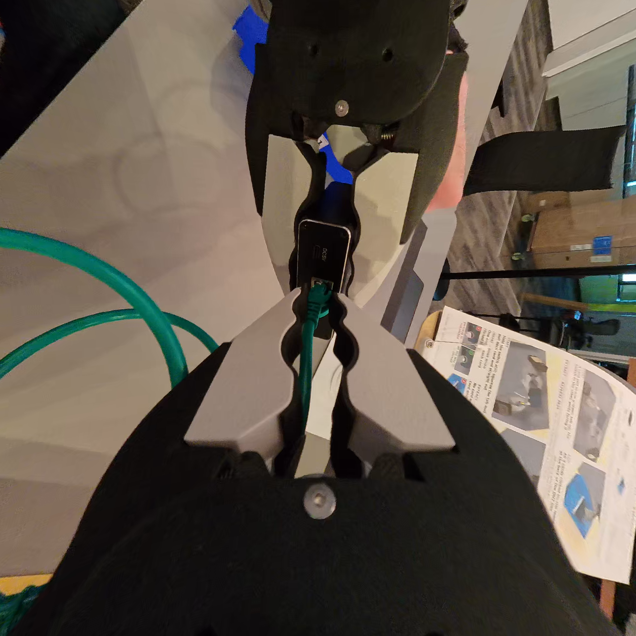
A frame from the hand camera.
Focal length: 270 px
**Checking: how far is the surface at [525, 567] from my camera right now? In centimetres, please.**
4.2 cm

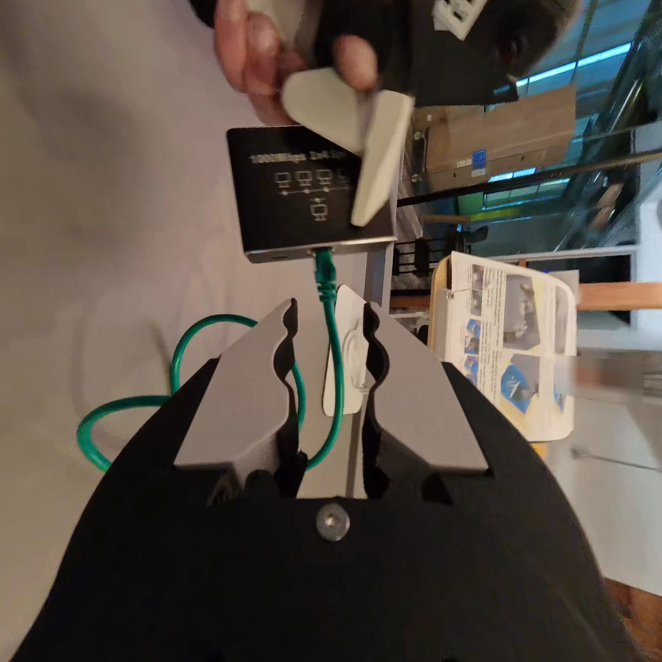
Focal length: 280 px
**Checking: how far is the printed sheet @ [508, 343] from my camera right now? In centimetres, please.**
45.2 cm

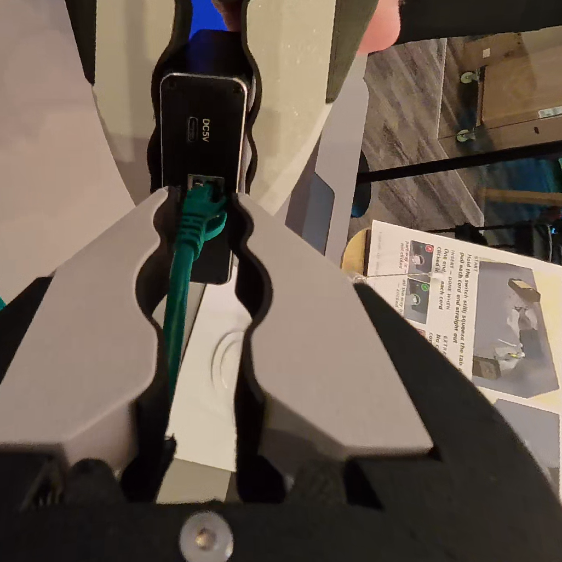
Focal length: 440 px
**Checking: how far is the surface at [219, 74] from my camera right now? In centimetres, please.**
12.7 cm

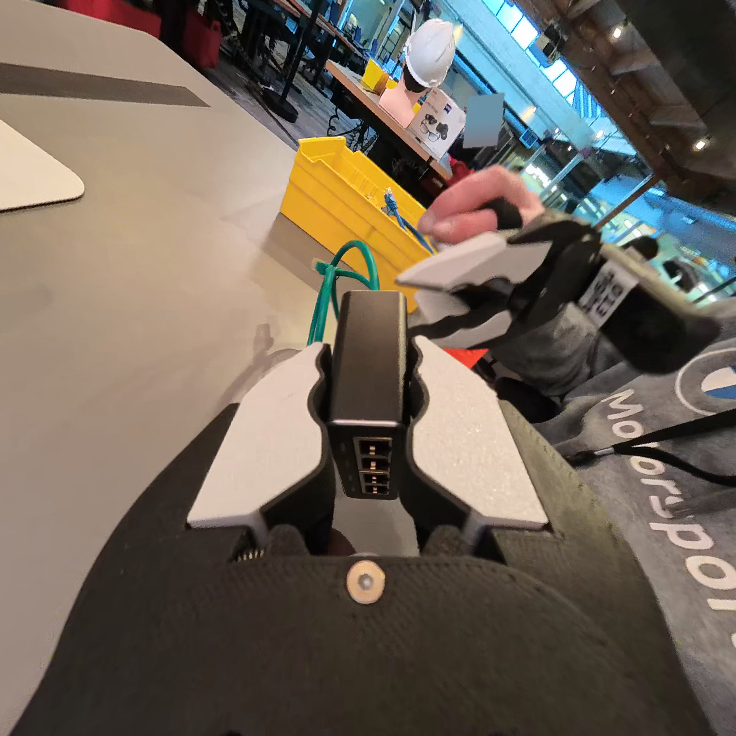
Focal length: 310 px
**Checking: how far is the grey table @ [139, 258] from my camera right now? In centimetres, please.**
27.9 cm

